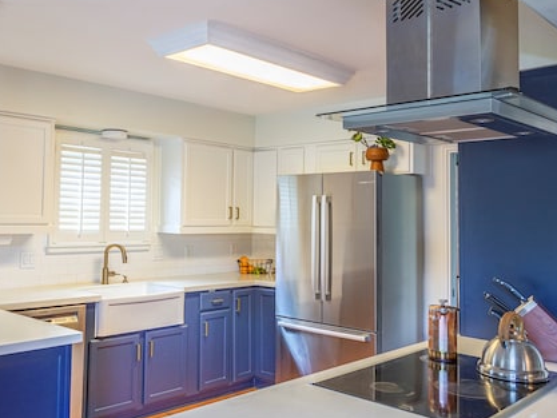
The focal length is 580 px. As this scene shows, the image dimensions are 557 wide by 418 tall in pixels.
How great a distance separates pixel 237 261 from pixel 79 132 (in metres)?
1.95

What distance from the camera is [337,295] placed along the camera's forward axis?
4058mm

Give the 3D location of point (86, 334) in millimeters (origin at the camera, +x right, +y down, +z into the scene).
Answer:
(-1177, 768, 3487)

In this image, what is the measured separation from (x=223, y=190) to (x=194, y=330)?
1.29 m

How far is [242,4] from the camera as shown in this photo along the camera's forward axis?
245 cm

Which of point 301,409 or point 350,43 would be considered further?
point 350,43

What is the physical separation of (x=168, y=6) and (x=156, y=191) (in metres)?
2.48

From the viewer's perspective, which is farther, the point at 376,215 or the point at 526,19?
the point at 376,215

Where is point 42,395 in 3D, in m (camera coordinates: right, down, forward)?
(-0.98, 0.78, 2.36)

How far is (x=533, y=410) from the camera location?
1675 millimetres

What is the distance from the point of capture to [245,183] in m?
5.16

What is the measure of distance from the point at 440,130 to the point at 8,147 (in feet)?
8.63

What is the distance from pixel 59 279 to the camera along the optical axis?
13.2ft

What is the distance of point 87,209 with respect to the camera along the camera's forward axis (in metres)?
4.21

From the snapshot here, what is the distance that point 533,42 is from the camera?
101 inches

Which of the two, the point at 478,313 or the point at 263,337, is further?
the point at 263,337

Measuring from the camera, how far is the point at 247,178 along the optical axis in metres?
5.20

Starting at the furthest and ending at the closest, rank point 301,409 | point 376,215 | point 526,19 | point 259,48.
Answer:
1. point 376,215
2. point 259,48
3. point 526,19
4. point 301,409

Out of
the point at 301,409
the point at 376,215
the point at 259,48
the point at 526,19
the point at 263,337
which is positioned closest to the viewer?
the point at 301,409

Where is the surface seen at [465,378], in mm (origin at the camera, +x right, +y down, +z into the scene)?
(601, 548, 1967)

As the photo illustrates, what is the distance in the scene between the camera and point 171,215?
4.65 metres

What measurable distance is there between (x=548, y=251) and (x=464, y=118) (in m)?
1.10

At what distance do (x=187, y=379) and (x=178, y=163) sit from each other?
5.44 ft
